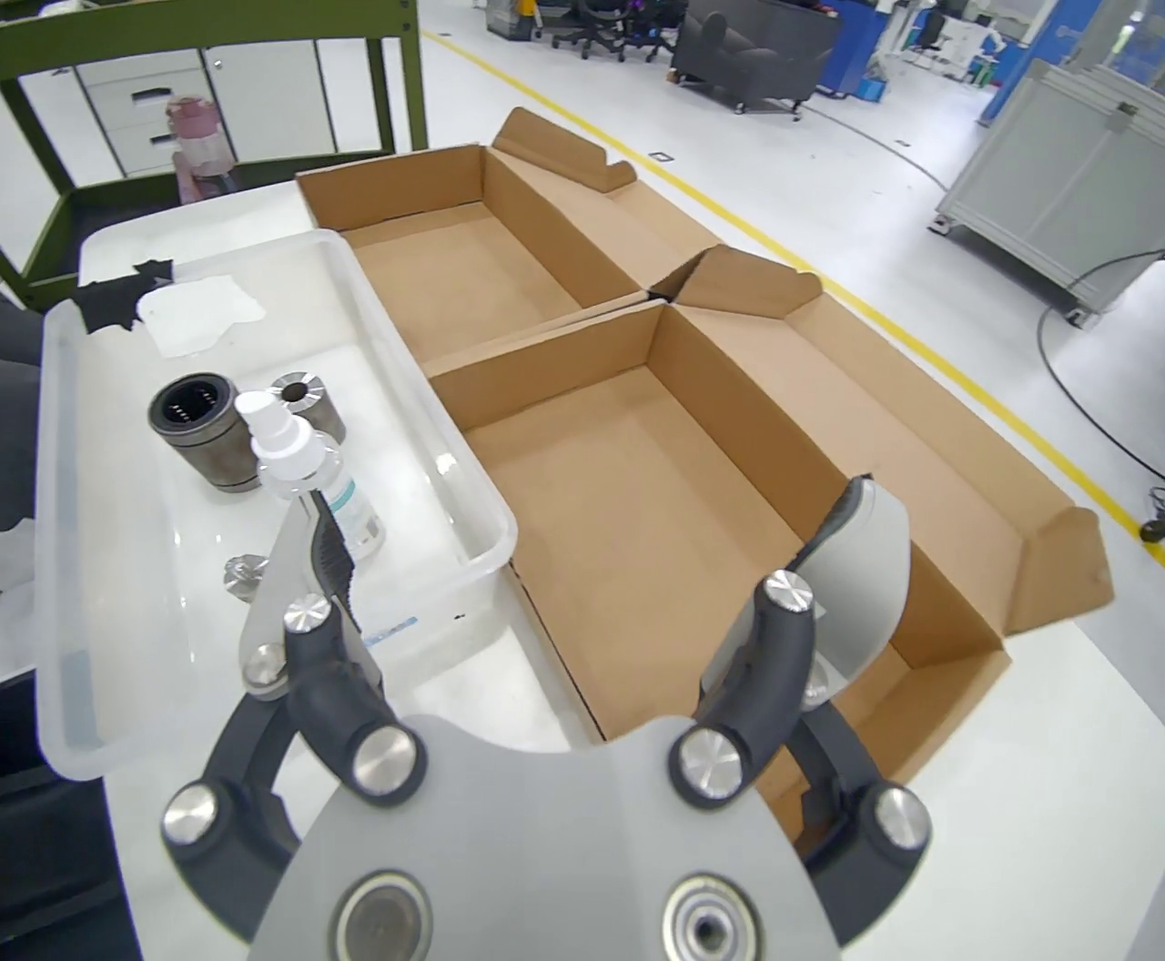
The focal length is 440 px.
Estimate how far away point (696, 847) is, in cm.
5.0
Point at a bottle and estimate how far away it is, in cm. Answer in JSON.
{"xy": [301, 459], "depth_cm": 20.2}
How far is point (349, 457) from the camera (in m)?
0.33
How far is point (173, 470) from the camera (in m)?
0.31
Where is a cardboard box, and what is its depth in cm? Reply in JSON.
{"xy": [665, 451], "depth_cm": 35.8}
